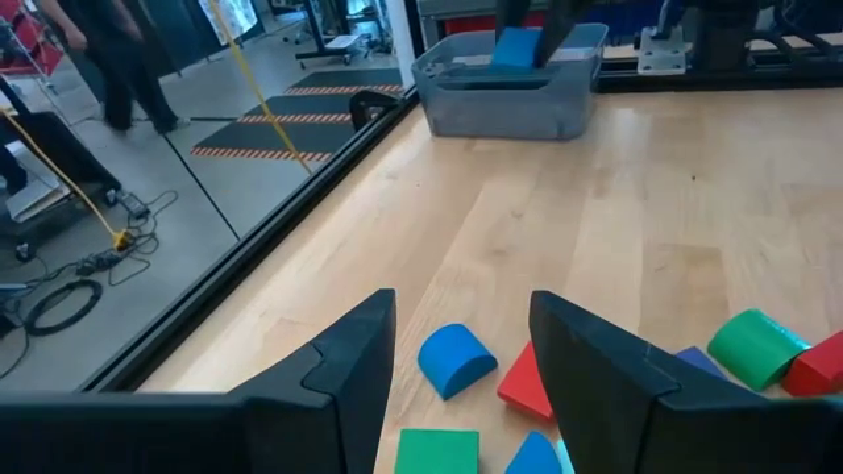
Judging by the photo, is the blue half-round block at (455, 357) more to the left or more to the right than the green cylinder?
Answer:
left
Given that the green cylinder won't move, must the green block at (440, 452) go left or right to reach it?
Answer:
right
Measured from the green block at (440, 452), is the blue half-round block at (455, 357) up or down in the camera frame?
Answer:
up
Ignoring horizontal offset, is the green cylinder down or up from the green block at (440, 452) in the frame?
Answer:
up
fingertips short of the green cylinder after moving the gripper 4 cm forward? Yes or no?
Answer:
yes
